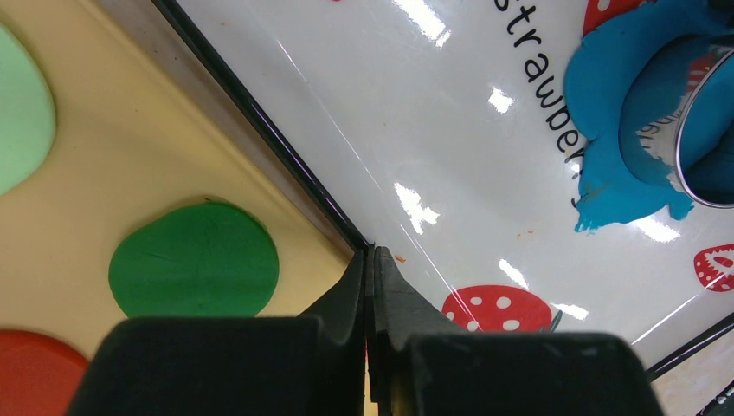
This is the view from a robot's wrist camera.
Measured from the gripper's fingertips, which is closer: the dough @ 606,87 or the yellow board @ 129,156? The yellow board.
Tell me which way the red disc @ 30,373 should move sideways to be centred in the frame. Right.
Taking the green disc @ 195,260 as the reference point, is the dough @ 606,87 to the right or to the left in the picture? Right.
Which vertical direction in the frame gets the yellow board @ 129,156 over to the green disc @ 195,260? Down.
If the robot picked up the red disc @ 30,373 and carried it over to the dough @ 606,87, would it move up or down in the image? Up.
